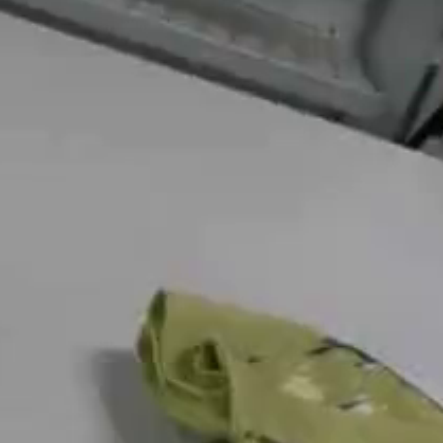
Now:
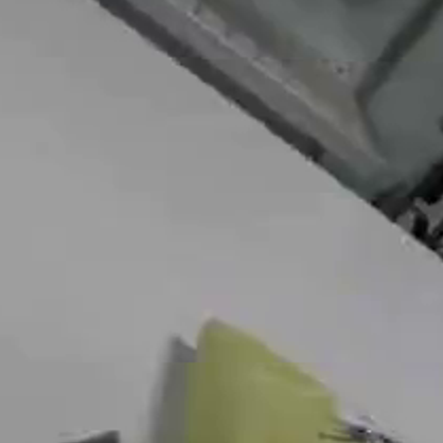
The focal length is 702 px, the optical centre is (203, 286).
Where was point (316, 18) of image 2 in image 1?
out of view
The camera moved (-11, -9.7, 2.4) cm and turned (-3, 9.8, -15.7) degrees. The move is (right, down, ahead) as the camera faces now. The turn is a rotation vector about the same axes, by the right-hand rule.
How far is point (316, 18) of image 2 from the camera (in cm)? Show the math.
Match in image 1: out of view, so can't triangulate
Estimated depth ≈ 133.0 cm
